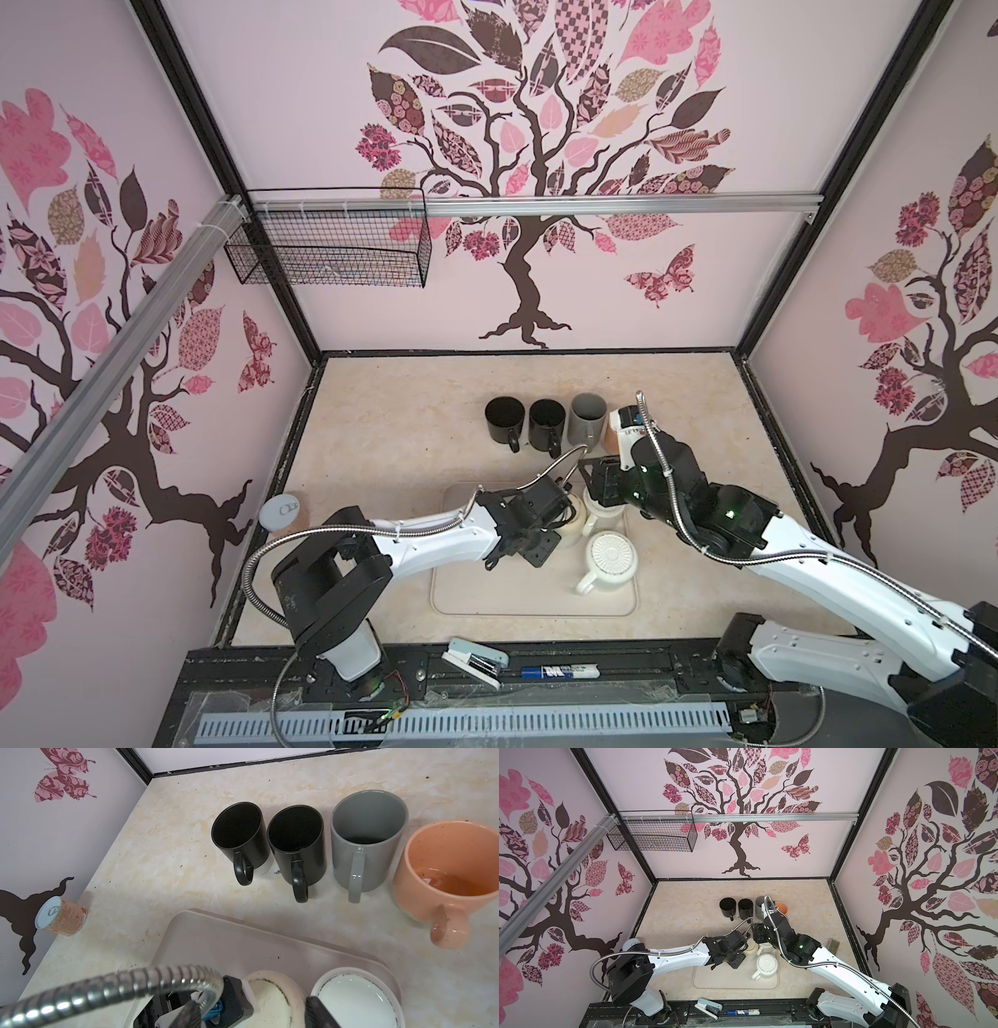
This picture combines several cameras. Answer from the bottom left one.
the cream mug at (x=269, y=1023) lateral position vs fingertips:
19 millimeters to the right
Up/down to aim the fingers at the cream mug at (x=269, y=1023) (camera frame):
down
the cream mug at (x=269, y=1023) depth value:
200 millimeters
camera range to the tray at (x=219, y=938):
373 millimeters
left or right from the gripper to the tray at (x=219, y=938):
left
